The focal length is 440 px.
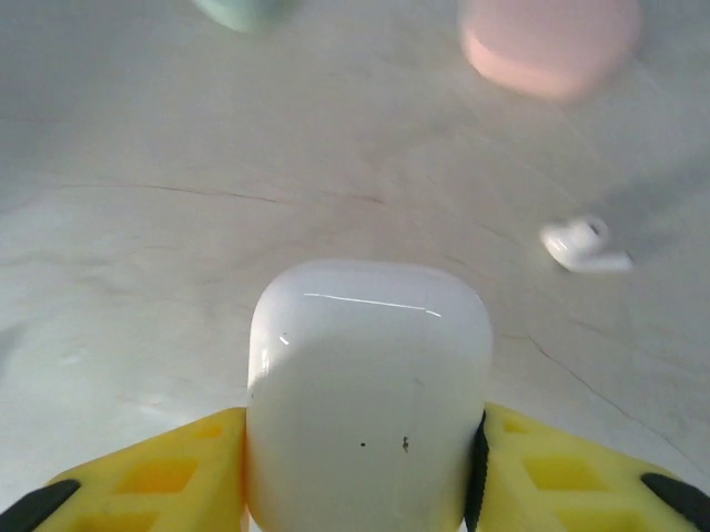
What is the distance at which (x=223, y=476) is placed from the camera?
0.215 feet

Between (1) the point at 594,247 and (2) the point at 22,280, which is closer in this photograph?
(1) the point at 594,247

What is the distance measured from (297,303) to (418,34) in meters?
0.159

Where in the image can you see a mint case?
(239, 9)

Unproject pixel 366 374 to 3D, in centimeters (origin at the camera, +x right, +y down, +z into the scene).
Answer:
(0.3, 1.8, 7.4)

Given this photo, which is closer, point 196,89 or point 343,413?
point 343,413

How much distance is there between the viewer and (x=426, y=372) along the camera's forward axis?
0.073 meters

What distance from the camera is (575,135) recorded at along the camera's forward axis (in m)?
0.173

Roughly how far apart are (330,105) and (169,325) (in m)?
0.122

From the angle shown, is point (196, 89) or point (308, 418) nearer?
point (308, 418)

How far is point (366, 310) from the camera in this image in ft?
0.245

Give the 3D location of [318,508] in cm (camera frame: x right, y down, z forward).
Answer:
(-0.5, 4.3, 7.7)

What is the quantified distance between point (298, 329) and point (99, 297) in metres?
0.170

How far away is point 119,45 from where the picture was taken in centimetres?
21.4

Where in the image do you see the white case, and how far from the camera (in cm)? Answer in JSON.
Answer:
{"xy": [366, 388], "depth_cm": 7.4}

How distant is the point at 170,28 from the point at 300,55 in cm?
6.9

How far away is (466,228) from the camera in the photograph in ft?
0.582

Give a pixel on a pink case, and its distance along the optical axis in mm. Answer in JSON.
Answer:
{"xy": [549, 44], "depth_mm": 153}

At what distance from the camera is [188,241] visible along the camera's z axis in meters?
0.199

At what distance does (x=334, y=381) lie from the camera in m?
0.075
